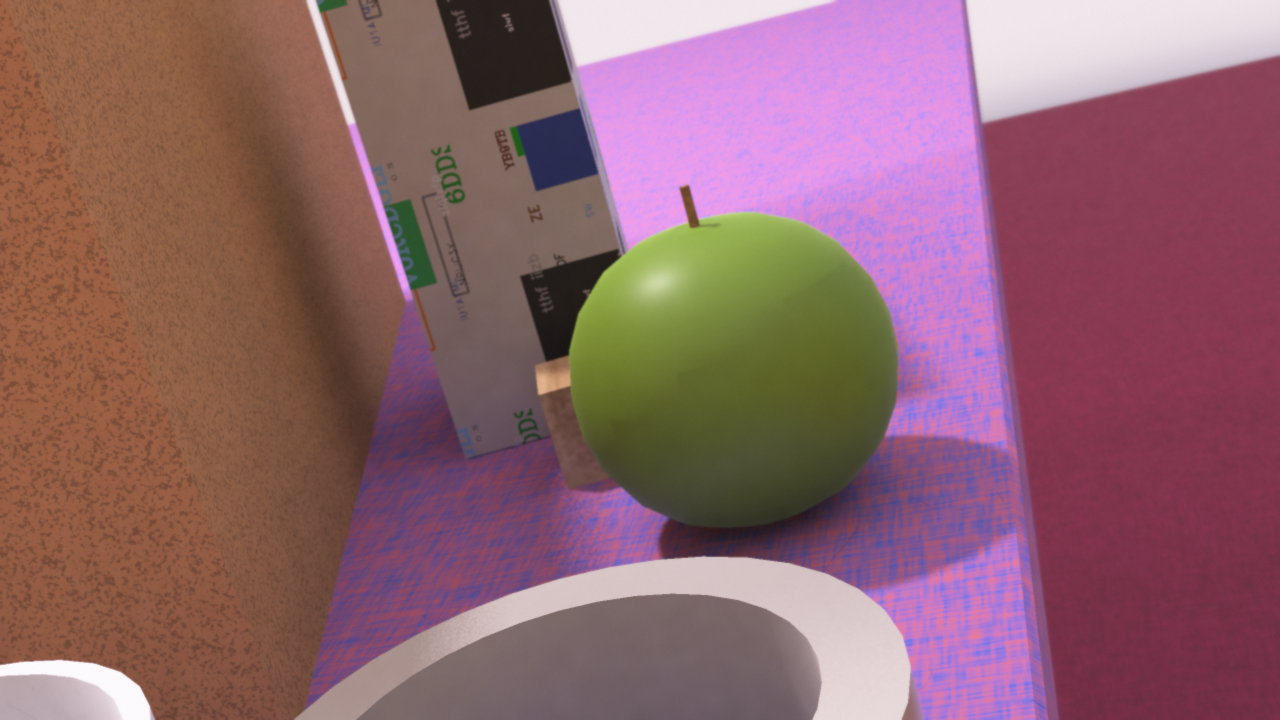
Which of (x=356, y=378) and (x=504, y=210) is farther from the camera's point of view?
(x=356, y=378)

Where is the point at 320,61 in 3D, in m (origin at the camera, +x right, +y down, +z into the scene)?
(-0.137, -0.128, 0.673)

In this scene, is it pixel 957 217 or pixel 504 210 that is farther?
pixel 957 217

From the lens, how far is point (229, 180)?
43.6 cm

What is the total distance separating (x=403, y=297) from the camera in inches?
28.37

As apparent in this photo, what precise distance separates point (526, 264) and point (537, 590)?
0.217 m

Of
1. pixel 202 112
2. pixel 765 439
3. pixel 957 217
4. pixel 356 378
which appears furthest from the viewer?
pixel 957 217

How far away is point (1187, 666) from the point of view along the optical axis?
1770mm

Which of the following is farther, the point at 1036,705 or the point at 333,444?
the point at 333,444

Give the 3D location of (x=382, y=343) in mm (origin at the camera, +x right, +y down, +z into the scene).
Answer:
(-102, -7, 622)

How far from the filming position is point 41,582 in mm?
327

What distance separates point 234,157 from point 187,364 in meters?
0.123

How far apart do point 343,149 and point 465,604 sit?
0.326 meters

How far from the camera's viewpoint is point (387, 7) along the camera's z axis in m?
0.450

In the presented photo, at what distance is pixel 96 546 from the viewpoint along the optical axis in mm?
326

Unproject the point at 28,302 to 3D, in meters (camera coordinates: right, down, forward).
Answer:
(-0.121, -0.011, 0.311)

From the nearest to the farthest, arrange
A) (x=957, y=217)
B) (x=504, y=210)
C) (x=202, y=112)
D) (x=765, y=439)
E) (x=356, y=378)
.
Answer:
(x=765, y=439)
(x=202, y=112)
(x=504, y=210)
(x=356, y=378)
(x=957, y=217)

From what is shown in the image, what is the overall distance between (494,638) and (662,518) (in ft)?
0.499

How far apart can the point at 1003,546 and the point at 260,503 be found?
0.566 feet

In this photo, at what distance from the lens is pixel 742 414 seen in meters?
0.347

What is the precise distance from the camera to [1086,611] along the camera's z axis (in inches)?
76.36

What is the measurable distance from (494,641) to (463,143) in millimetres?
234

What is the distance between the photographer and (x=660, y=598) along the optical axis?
0.255m
